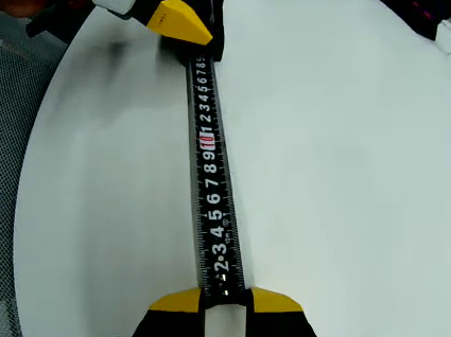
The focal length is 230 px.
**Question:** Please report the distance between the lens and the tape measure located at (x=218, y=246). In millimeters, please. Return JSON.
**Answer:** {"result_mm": 114}

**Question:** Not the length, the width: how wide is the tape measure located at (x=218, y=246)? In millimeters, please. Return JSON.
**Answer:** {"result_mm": 21}

